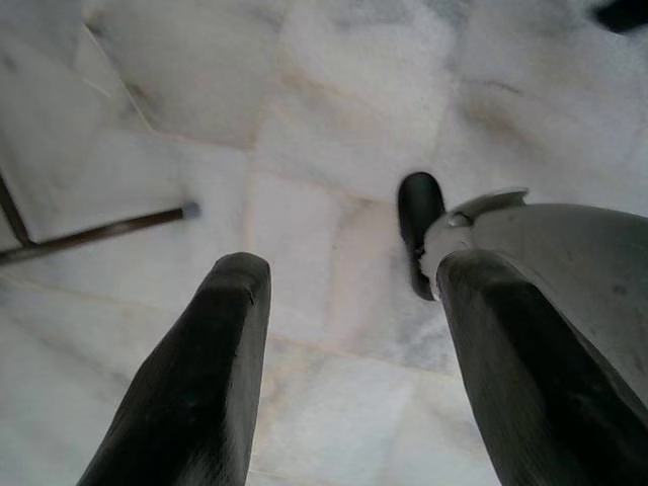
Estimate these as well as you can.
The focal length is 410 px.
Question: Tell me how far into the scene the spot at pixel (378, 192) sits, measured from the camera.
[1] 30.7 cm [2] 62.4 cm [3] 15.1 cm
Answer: [2] 62.4 cm

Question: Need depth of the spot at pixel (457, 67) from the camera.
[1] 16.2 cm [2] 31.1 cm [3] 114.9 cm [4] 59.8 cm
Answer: [4] 59.8 cm

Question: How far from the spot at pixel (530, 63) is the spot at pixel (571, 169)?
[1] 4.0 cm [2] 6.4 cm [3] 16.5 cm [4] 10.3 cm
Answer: [3] 16.5 cm

